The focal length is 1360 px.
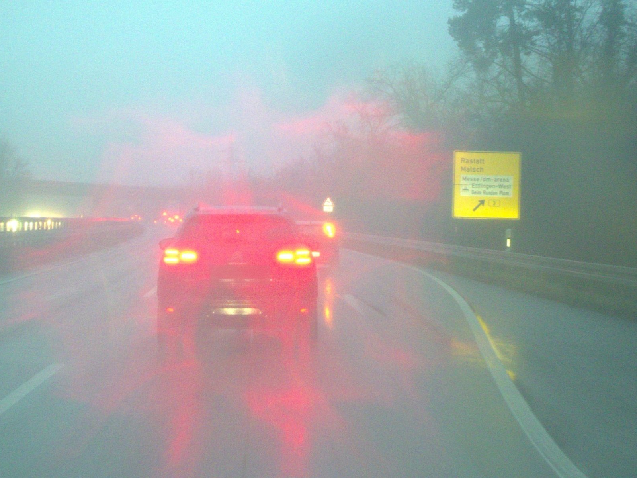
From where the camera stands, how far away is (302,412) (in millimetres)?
14052

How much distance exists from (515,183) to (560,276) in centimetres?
339

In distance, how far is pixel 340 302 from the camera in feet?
46.7

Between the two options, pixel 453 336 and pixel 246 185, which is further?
pixel 453 336

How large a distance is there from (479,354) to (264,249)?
1260 inches

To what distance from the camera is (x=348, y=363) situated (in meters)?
14.1

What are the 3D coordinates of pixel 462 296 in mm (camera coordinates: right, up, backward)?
(4779, -1906, -45297)

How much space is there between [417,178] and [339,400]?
3164 cm

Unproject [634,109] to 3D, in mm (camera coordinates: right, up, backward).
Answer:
(10225, 4161, -44406)

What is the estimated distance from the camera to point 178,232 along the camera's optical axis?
14207 millimetres

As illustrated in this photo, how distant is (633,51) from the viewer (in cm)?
4426

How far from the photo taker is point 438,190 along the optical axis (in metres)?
45.4

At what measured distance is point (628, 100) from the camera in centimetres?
4454

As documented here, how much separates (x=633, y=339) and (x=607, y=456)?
3845mm

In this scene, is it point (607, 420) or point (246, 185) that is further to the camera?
point (607, 420)

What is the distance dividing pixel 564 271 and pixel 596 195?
267 centimetres

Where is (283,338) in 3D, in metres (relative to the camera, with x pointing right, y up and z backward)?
(-0.36, -1.02, -14.16)

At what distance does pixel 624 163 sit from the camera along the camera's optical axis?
44.6m

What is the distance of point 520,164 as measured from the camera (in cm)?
4520

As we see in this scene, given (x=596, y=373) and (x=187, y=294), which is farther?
(x=596, y=373)

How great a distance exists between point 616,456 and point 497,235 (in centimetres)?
804
